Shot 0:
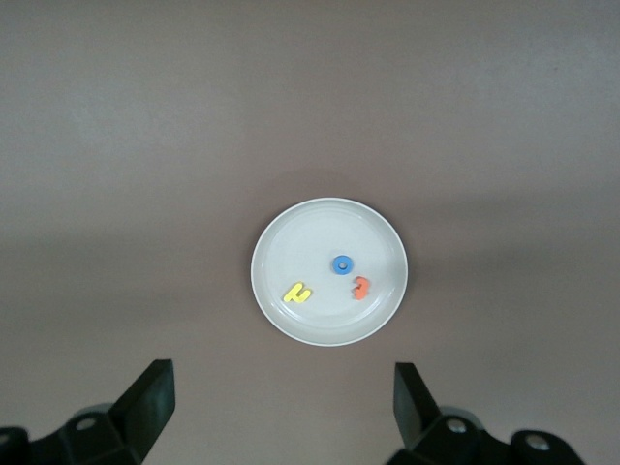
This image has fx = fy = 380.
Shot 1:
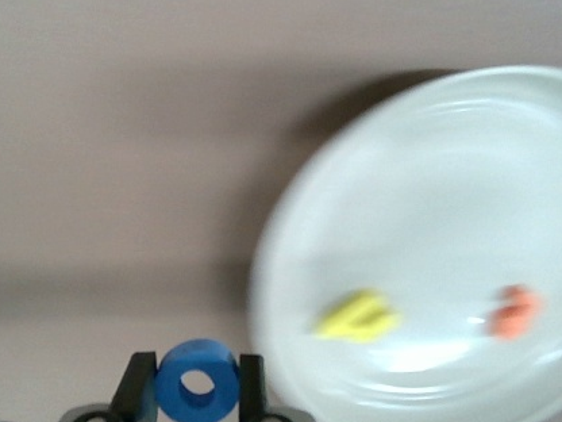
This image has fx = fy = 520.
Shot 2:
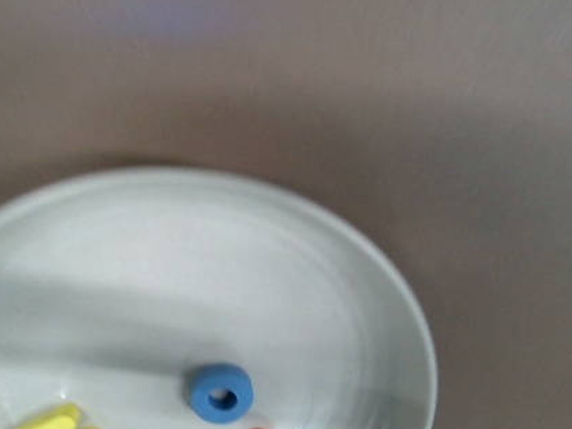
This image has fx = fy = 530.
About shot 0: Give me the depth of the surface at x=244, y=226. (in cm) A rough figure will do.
Around 49 centimeters.
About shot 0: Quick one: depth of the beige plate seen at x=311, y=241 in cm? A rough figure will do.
It's 49 centimeters away.
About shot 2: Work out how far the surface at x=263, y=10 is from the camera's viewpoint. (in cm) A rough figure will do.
Roughly 17 centimeters.
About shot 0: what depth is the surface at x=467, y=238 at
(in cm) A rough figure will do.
Close to 49 centimeters.
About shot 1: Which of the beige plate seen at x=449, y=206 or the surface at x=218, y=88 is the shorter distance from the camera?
Should be the surface at x=218, y=88.
